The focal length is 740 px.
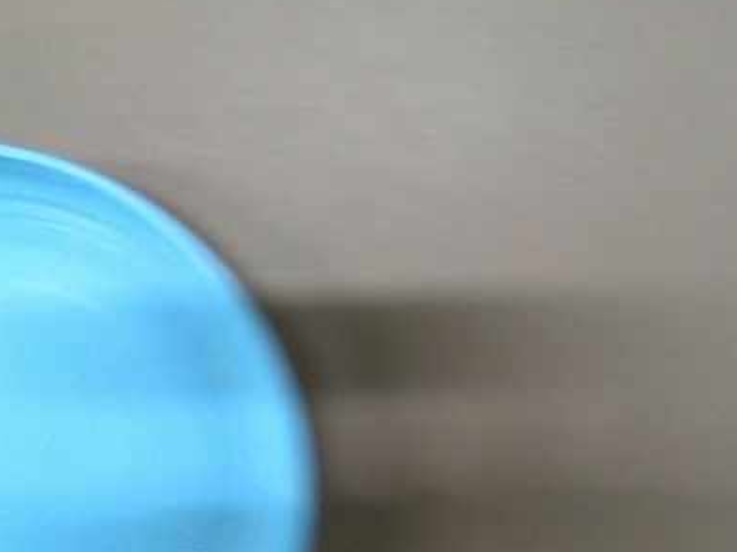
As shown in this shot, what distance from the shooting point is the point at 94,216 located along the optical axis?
208mm

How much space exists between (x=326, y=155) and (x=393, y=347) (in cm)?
6.2

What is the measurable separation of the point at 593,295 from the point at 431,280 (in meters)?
0.05

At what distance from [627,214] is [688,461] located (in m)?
0.08

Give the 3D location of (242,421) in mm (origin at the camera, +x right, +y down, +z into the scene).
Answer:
(-37, 43, 213)

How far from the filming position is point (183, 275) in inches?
8.15

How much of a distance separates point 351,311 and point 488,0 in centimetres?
9.8

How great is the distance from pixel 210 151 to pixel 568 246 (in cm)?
11.1

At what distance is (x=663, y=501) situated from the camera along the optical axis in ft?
0.76

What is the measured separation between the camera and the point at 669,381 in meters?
0.23

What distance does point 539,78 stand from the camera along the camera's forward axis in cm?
22.2

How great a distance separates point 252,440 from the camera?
21.2 centimetres

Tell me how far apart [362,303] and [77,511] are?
112 mm

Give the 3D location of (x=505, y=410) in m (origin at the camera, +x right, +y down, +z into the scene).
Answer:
(0.042, 0.042, 0.230)

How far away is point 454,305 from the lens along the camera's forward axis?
227 mm

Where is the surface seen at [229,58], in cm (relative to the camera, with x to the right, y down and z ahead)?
(-4.2, -6.5, 22.1)

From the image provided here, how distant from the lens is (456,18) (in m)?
0.22

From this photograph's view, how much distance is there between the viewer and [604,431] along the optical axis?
23.1 centimetres
